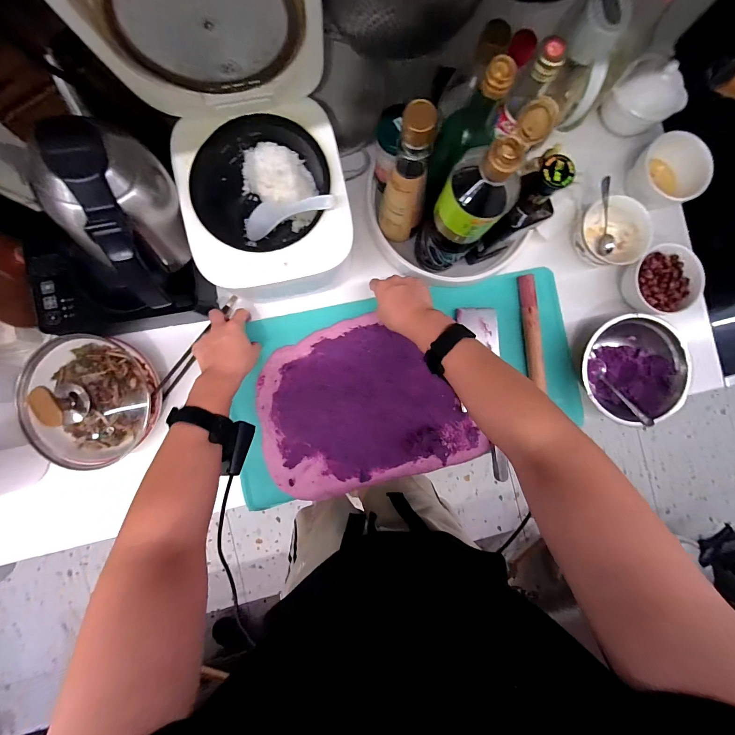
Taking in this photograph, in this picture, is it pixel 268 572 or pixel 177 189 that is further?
pixel 268 572

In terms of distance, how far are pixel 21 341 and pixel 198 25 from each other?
20.68 inches

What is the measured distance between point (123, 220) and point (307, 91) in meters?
0.273

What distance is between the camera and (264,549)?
1362mm

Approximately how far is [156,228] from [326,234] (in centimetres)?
20.7

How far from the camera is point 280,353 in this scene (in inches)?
21.64

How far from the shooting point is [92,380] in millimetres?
499

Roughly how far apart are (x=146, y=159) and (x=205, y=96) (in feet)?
0.374

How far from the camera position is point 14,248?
48.6 cm

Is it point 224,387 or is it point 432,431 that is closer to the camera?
point 224,387

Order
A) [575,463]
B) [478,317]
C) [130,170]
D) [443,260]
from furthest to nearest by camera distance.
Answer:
[478,317] > [443,260] > [130,170] > [575,463]

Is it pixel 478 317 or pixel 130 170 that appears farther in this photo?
pixel 478 317

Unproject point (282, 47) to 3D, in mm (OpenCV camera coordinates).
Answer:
(-91, -342, 341)

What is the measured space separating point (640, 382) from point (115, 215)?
820 mm

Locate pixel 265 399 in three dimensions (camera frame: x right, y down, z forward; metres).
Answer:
(-0.174, 0.054, 0.541)

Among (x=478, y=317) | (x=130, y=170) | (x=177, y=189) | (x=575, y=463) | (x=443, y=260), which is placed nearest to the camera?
(x=575, y=463)

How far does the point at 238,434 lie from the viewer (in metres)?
0.418

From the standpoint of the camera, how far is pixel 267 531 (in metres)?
1.360

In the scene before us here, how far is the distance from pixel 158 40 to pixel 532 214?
0.448 metres

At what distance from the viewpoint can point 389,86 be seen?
0.476 meters

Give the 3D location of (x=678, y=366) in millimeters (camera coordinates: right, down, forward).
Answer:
(535, -2, 549)

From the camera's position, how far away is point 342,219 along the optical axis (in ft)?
1.366

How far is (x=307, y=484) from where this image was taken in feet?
1.794
